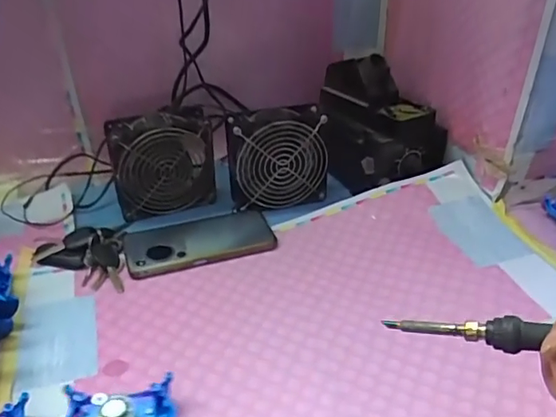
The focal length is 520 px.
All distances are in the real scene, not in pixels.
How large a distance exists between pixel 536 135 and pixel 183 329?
432mm

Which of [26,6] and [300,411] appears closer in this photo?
[300,411]

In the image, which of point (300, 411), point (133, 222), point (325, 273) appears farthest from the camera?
point (133, 222)

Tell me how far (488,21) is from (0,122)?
586mm

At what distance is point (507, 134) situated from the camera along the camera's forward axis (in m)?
0.594

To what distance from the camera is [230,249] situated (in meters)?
0.594

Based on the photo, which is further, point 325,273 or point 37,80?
point 37,80

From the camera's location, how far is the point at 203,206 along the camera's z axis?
25.93 inches

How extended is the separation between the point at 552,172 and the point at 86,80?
1.924 feet

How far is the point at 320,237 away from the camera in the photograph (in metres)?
0.605

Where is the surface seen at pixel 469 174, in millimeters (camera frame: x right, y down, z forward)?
(233, -41, 642)

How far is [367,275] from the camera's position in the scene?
55.9cm

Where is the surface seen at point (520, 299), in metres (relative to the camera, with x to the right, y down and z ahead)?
(0.234, 0.088, 0.504)

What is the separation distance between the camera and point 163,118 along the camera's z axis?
61.9 centimetres

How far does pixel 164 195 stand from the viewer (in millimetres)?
642

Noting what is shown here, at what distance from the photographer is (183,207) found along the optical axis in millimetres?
653

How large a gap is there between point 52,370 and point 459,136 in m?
0.526

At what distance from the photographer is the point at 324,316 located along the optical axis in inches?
19.95

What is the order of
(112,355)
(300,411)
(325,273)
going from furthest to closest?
(325,273) → (112,355) → (300,411)

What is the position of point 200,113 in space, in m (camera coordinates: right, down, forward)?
(-0.093, -0.113, 0.634)

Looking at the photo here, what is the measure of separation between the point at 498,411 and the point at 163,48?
55.4cm

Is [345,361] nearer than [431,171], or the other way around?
[345,361]

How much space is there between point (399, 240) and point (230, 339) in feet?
0.736
